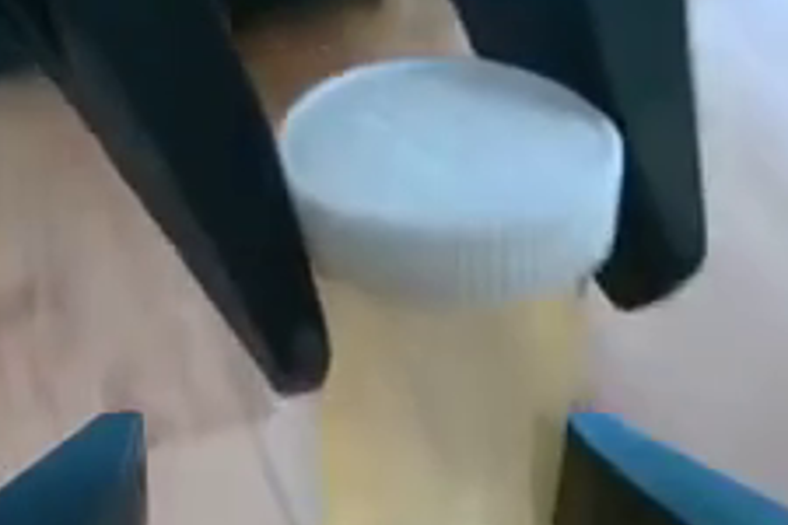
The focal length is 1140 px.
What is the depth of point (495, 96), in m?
0.10
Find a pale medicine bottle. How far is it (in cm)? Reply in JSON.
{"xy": [516, 204], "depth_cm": 8.7}
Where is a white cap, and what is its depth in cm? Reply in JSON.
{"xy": [397, 169], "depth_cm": 9.2}
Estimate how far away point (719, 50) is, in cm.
36.8
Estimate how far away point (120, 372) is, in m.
0.31
